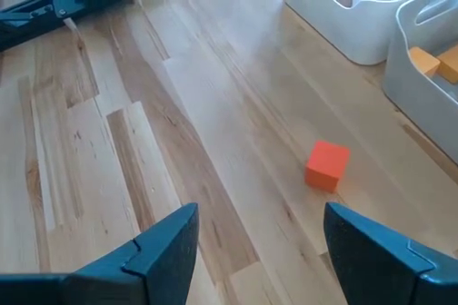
- If a grasp were aimed at the exact centre of this view, on which side of the gripper would the orange block located at [331, 154] be, left or right?
A. right
B. left
- A
- Bucketing x into two bins where bin 0 is the left half, which does the orange block located at [331, 154] fall in, column 1 or column 0?
A. column 1
B. column 0
- A
